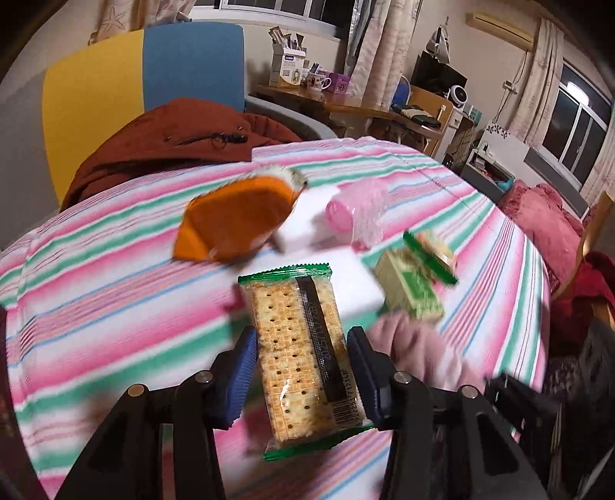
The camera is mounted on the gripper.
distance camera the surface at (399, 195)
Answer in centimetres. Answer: I'd estimate 32.8 cm.
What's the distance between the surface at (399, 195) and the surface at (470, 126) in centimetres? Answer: About 264.0 cm, straight-line.
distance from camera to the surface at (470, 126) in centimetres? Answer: About 174.4 cm.
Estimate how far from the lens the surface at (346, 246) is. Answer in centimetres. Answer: About 20.2 cm from the camera.
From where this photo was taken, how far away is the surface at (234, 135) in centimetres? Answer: Estimated at 29.6 cm.
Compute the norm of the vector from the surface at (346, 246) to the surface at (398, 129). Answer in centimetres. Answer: About 162.4 cm, straight-line.
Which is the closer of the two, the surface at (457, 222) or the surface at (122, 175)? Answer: Should be the surface at (122, 175).
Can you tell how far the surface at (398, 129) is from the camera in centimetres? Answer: Its depth is about 134.9 cm.
